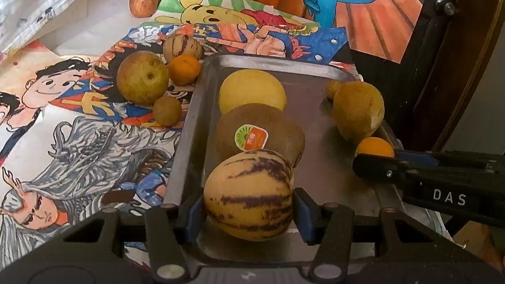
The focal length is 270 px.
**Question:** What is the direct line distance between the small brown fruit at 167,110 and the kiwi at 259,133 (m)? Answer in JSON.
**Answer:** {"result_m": 0.095}

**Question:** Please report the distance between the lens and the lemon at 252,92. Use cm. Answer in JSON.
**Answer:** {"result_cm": 21.9}

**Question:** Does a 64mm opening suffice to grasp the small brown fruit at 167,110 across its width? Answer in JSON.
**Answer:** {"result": true}

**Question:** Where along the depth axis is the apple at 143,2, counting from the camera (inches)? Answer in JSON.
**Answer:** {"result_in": 18.4}

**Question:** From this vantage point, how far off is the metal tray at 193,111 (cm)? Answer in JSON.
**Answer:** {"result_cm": 23.7}

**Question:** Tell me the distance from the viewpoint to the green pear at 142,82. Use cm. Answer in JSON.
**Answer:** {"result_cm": 22.0}

